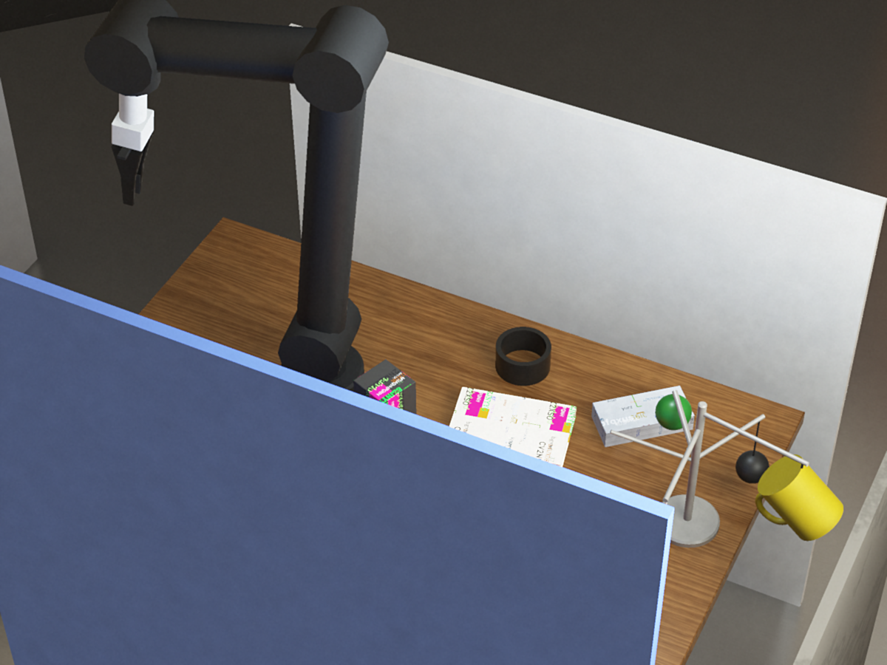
Input: Estimate the distance between the camera and the box located at (632, 417).
Output: 3.09m.
Input: What's the camera depth reading for the mug located at (798, 499)?
Output: 2.70m.
Input: What depth does the camera see the ball located at (751, 466) at?
Output: 2.94m.
